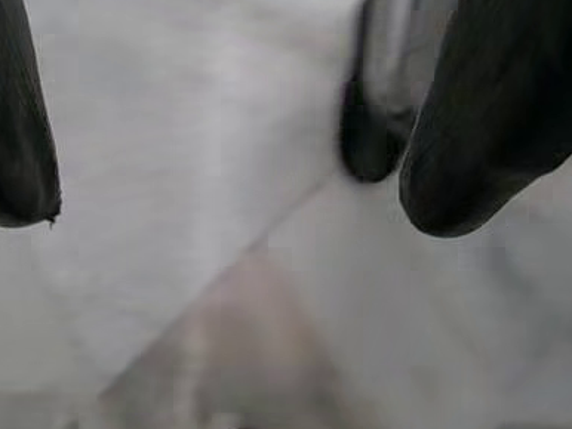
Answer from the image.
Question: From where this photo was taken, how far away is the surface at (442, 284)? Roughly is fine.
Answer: About 0.61 meters from the camera.

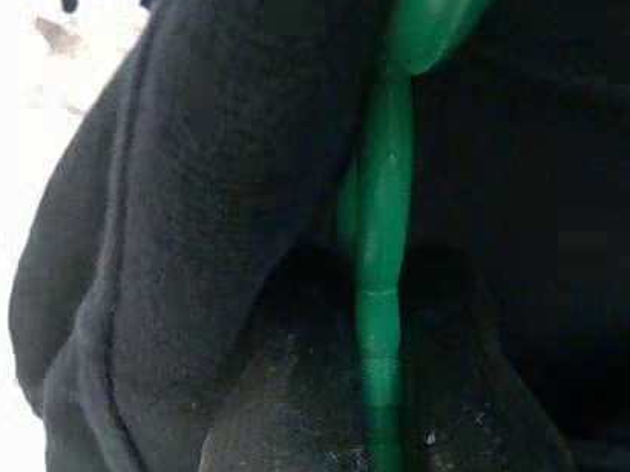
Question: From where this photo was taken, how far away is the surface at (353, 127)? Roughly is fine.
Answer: About 0.07 meters from the camera.

